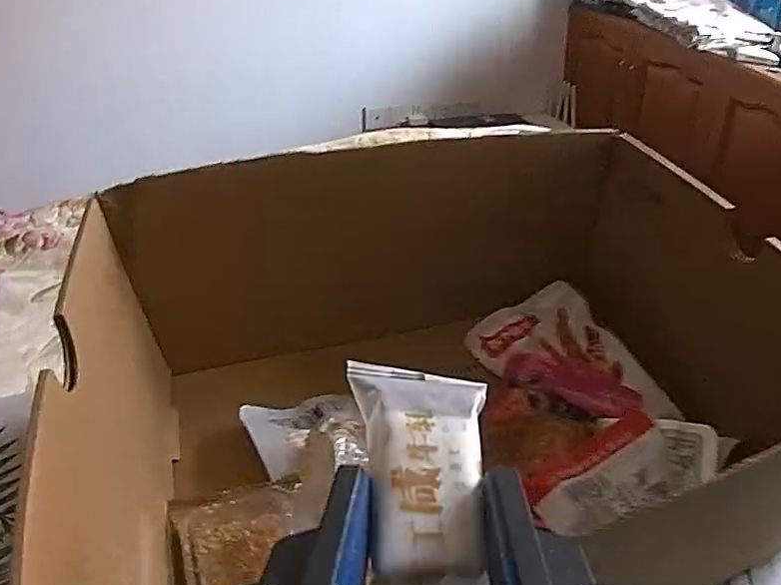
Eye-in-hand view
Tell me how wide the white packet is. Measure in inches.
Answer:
0.9 in or so.
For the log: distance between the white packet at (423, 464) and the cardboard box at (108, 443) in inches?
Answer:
It's about 5.8 in.
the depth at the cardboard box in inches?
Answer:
The cardboard box sits about 8.1 in away.
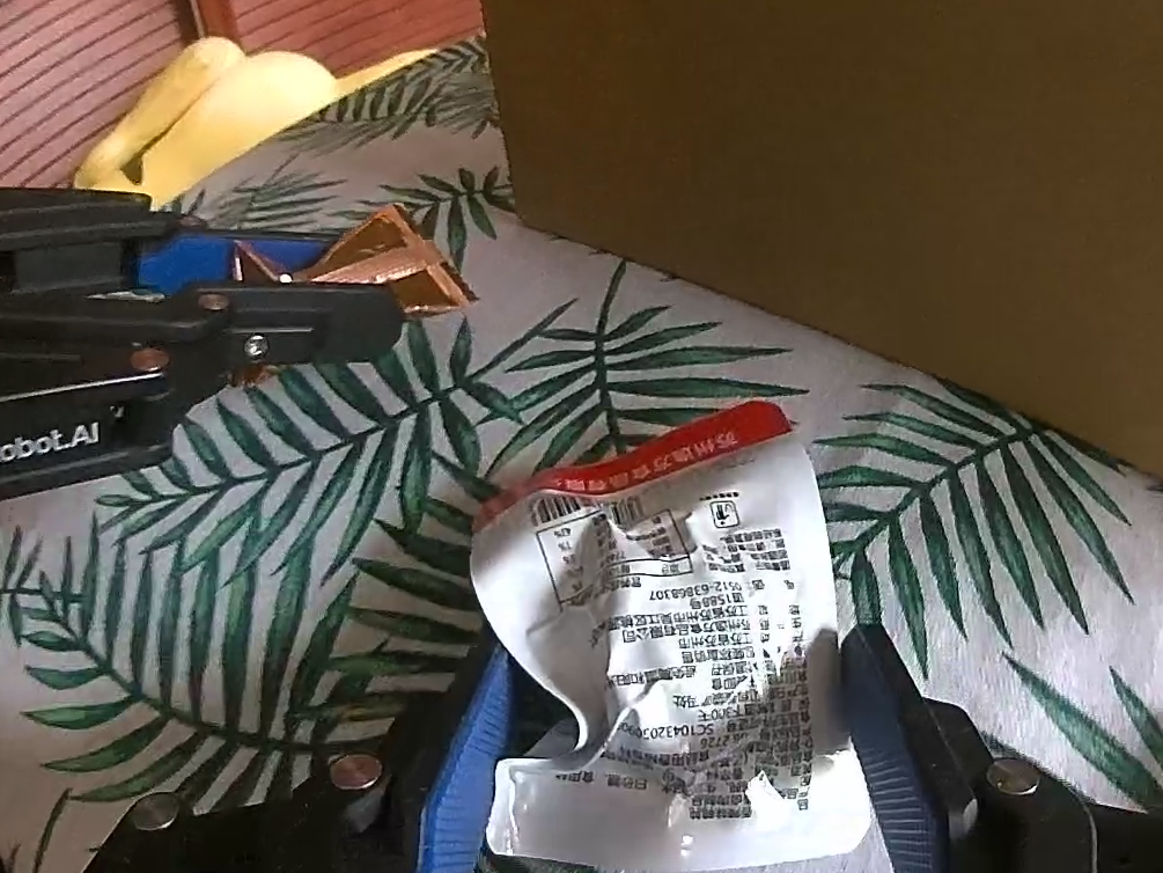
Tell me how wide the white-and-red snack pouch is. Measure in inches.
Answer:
2.1 in or so.
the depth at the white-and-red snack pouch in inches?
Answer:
The white-and-red snack pouch sits about 4.2 in away.
